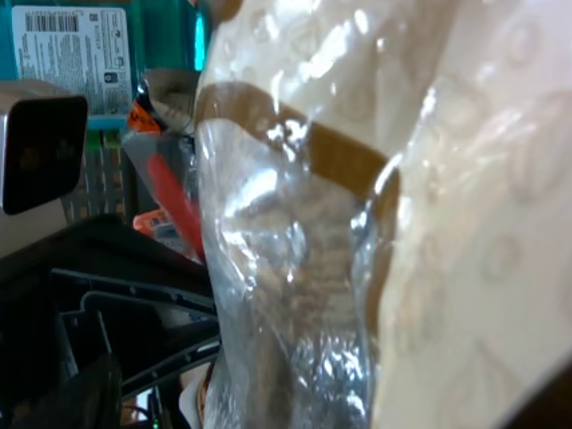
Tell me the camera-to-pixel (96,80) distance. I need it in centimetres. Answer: 22.5cm
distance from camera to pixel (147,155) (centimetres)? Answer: 17.7cm
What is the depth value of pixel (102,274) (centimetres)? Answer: 14.8cm
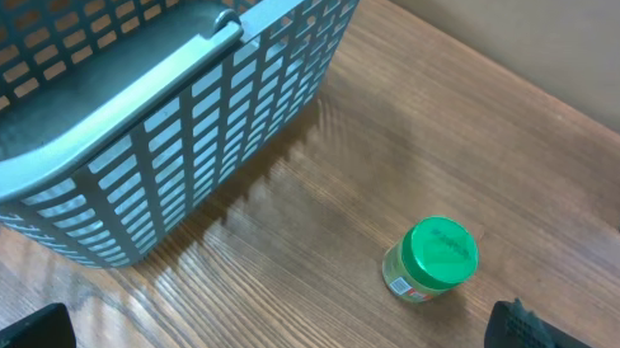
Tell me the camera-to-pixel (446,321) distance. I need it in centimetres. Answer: 44.3cm
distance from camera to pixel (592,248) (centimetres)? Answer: 52.4cm
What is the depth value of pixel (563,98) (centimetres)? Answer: 65.2cm
